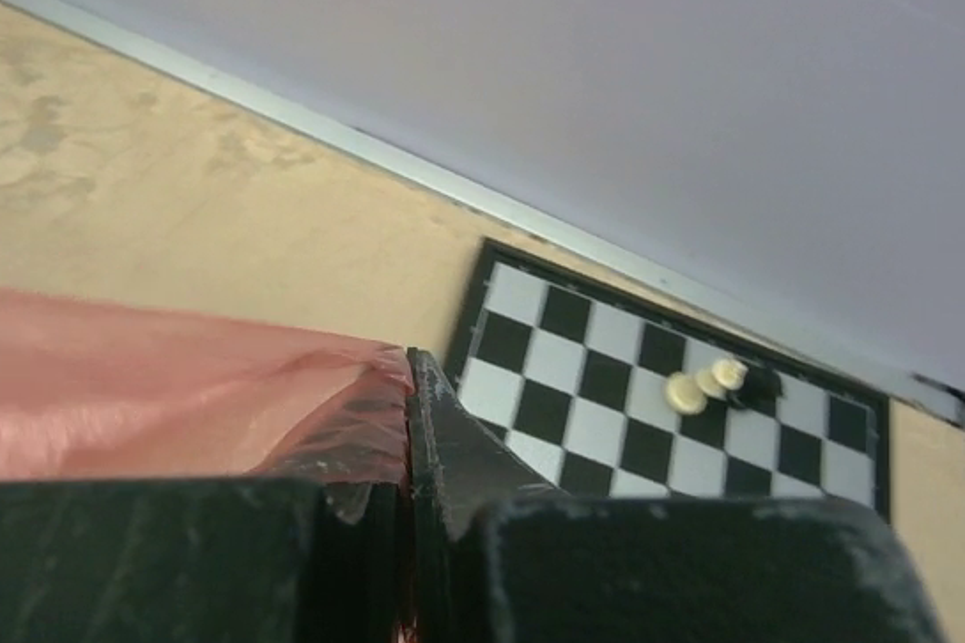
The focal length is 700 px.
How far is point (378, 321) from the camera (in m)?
0.461
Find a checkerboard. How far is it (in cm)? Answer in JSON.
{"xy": [562, 362], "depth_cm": 45.3}
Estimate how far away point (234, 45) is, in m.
0.506
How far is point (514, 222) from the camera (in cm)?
51.6
